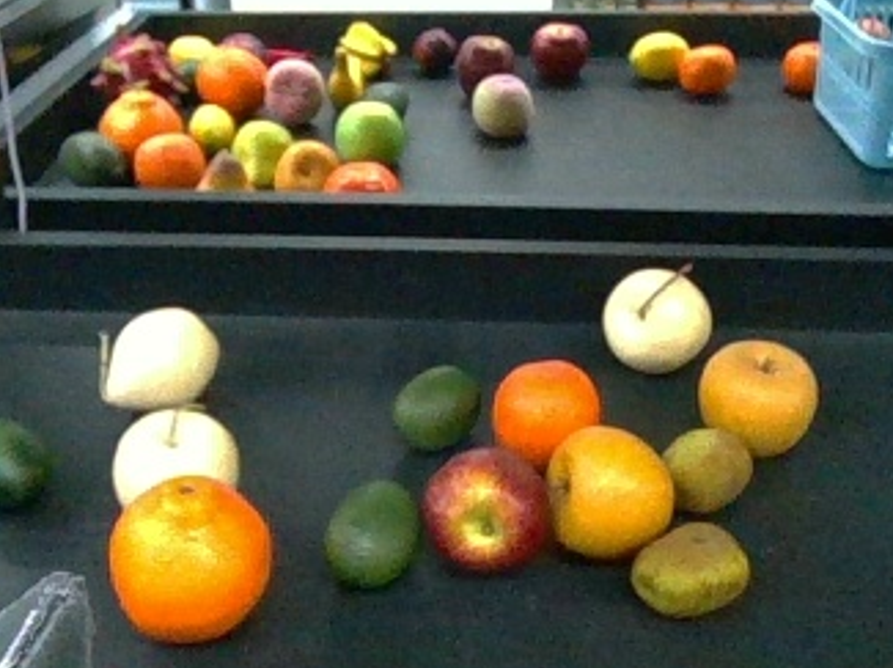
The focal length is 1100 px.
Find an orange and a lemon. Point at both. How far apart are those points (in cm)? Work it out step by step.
Orange: pixel (190, 548), depth ≈ 62.6 cm
Lemon: pixel (660, 53), depth ≈ 166.0 cm
Gap in the image plane ≈ 75.5 cm
Depth gap = 166.0 - 62.6 = 103.4 cm
Total distance = √(gap in the image plane² + depth gap²) = √(75.5² + 103.4²) = 128.0 cm
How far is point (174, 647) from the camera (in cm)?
65.7
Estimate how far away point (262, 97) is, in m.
1.542
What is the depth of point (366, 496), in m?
0.710
